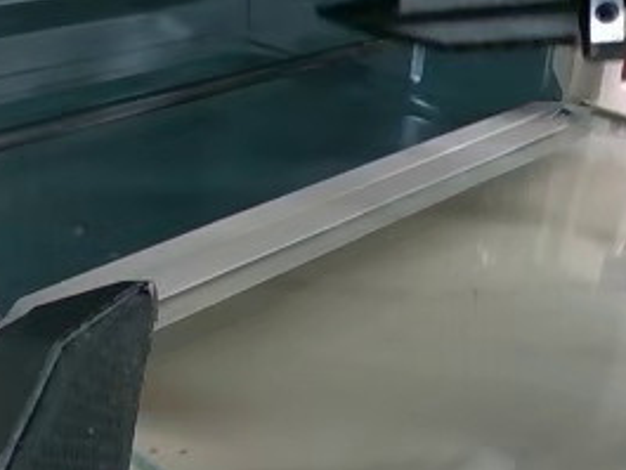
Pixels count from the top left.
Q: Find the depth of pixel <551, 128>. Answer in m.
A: 0.353 m
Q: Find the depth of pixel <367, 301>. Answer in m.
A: 0.302 m
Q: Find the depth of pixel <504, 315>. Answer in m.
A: 0.298 m
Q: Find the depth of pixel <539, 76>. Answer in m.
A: 0.380 m
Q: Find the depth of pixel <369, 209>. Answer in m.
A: 0.261 m
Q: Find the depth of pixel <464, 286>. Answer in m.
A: 0.311 m
